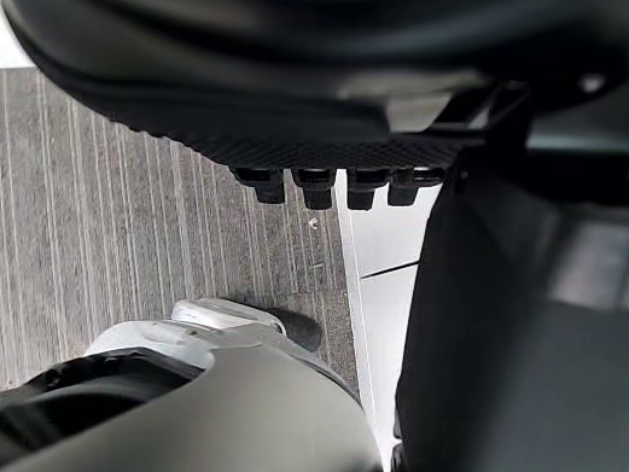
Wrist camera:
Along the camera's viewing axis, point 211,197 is 645 millimetres out.
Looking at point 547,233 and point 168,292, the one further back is point 168,292.
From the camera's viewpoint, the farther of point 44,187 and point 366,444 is point 44,187.
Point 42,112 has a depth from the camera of 642 millimetres.
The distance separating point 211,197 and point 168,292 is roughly 178 millimetres.
